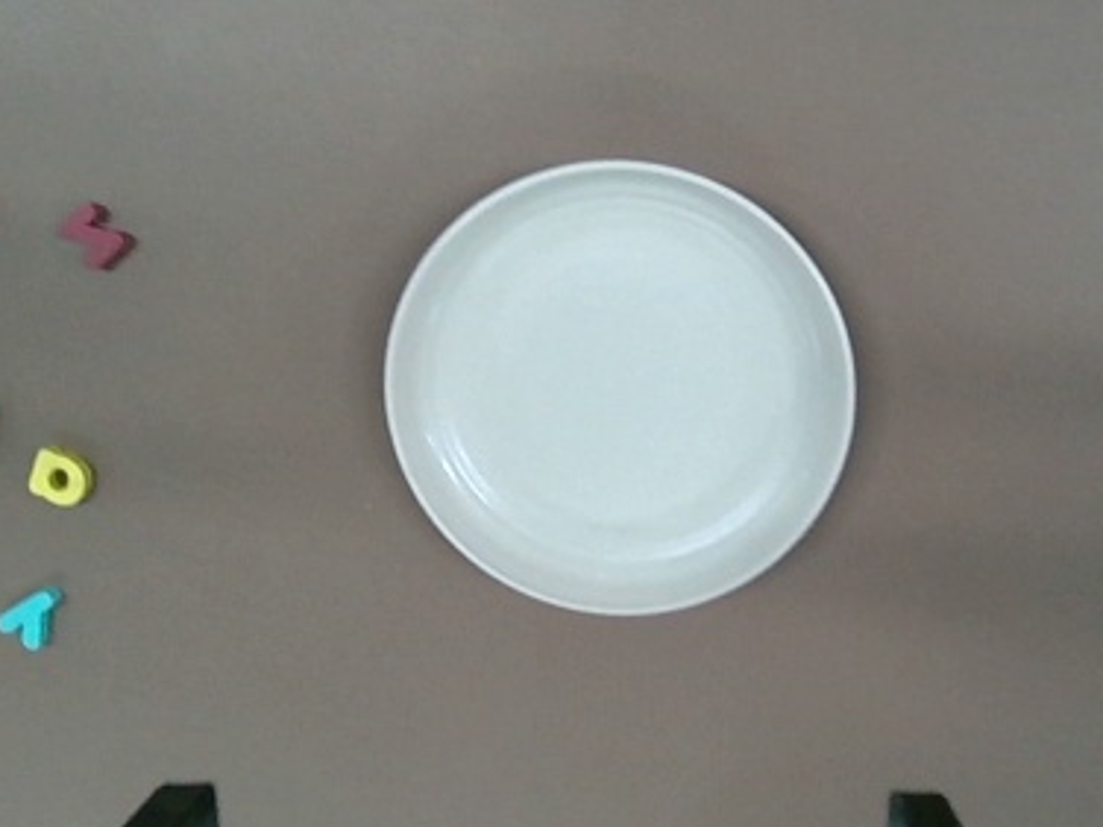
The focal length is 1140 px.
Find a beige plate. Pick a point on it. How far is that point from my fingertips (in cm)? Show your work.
Where the fingertips would meet: pixel (563, 816), depth ≈ 16.4 cm
Beige plate: pixel (620, 391), depth ≈ 50.3 cm
Forward = object depth − fingertip depth = 50.3 − 16.4 = 33.9 cm
Right of the fingertips ≈ 0.3 cm
Down from the fingertips ≈ -6.5 cm
Distance = √(forward² + right² + down²) = √(33.9² + 0.3² + (-6.5)²) = 34.5 cm
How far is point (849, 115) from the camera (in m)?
0.468
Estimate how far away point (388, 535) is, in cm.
53.3
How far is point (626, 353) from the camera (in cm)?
49.8
